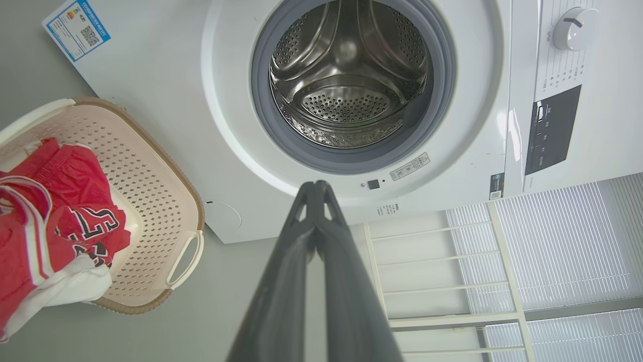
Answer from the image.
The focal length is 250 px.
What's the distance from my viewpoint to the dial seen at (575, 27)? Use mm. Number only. 322
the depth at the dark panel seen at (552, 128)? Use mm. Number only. 423
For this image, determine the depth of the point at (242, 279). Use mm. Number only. 792
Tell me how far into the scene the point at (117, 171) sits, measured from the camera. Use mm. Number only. 459
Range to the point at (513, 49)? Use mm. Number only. 352
